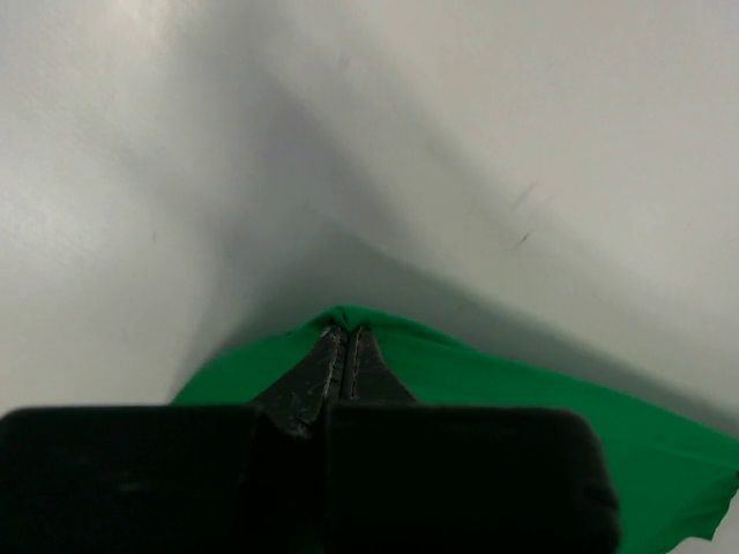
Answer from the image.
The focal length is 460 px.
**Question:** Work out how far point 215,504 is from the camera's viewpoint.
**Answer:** 3.2 cm.

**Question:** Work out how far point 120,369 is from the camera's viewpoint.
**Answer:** 22.9 cm.

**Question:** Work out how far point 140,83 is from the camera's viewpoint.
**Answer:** 17.7 cm.

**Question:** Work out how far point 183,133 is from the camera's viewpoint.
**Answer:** 19.0 cm.

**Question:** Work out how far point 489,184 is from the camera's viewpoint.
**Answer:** 24.2 cm.

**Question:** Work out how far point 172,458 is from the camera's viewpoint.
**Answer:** 3.2 cm.

